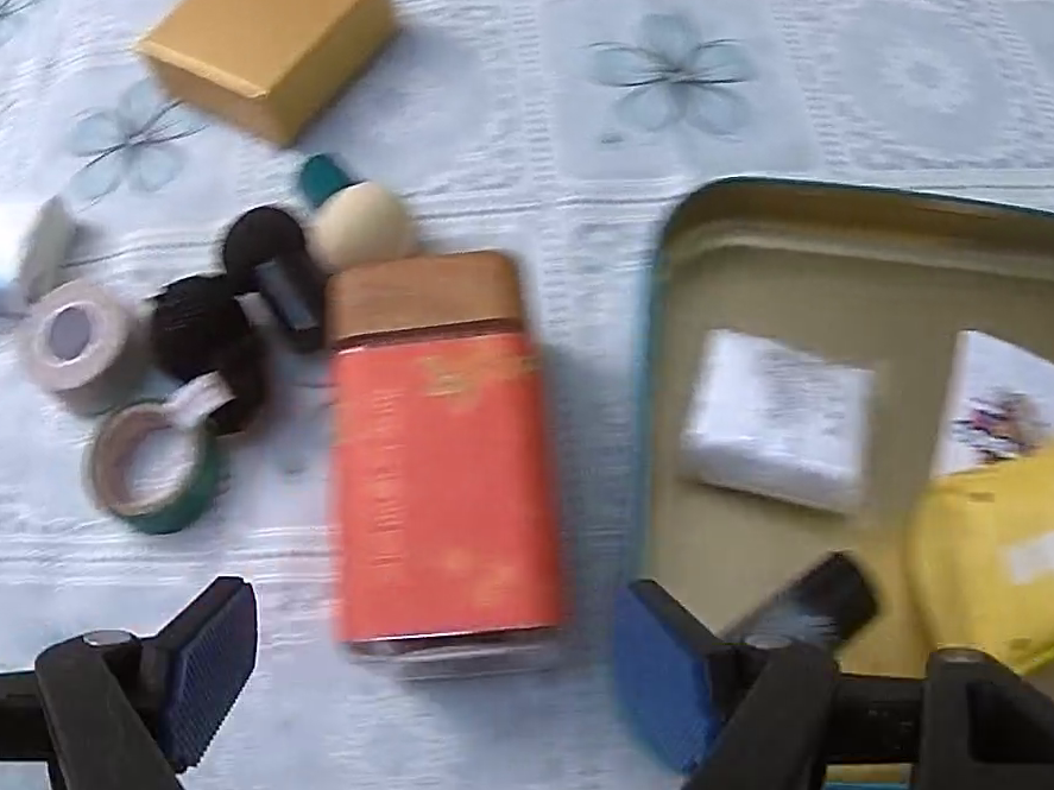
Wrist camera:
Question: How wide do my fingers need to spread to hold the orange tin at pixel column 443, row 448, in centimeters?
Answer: About 6.3 centimeters.

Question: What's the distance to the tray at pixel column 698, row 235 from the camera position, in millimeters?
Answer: About 323 millimeters.

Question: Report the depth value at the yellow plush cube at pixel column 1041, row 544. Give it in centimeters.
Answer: About 20.3 centimeters.

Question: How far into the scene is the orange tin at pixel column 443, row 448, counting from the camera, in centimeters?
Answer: About 24.7 centimeters.

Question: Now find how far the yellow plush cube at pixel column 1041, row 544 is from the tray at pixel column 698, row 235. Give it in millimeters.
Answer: About 172 millimeters.

